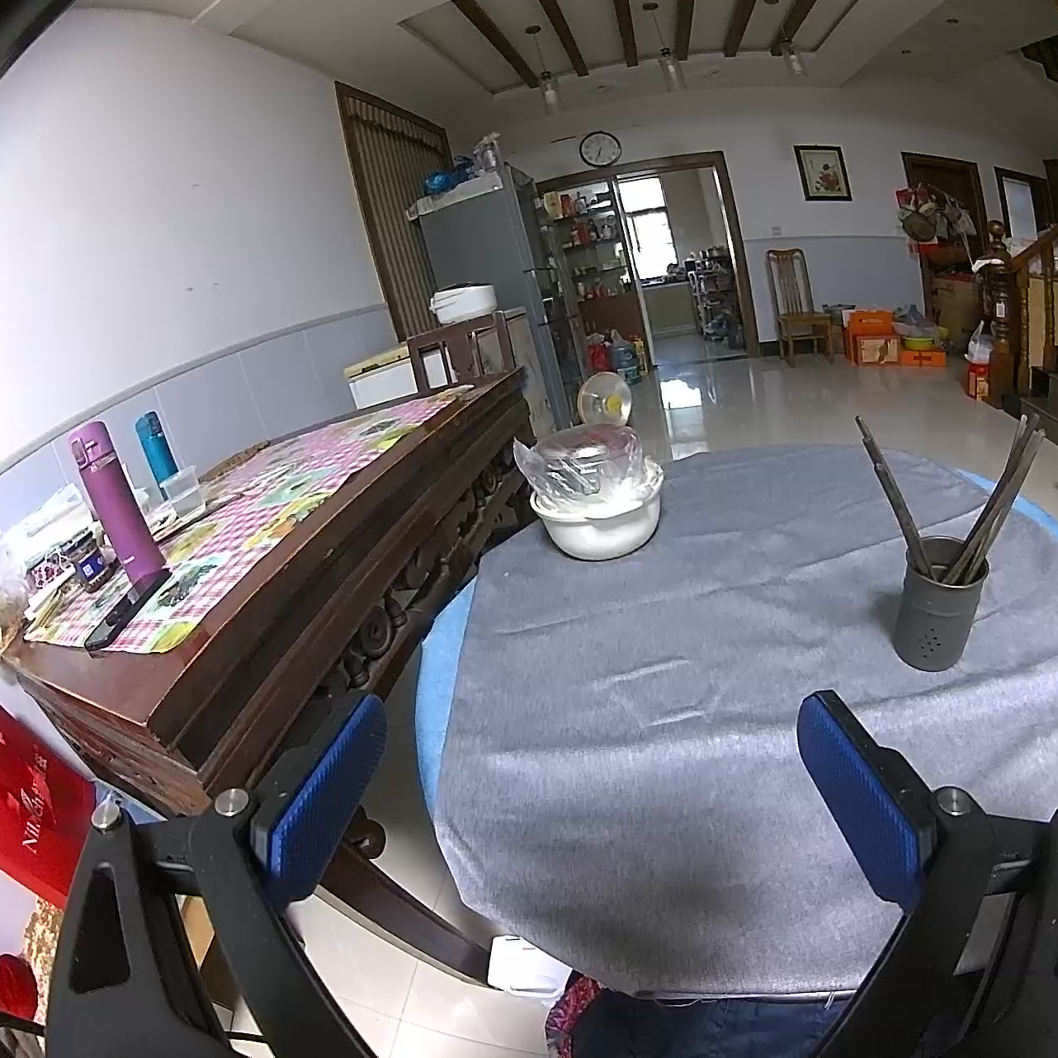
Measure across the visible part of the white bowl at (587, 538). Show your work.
Physical size ≈ 15.0 cm
Edges: (547, 531), (660, 510)
Apparent size = √((660 - 547)² + (531 - 510)²) = 115 px
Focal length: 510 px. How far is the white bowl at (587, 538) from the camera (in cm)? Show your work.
Distance from the camera = focal length × physical size / apparent size = 510 × 15.0 / 115 = 66.5 cm
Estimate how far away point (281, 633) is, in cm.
38.9
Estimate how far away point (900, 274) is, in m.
3.53
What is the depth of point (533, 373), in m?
2.53
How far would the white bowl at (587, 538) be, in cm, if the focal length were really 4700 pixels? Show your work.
Distance from the camera = focal length × physical size / apparent size = 4700 × 15.0 / 115 = 613.0 cm
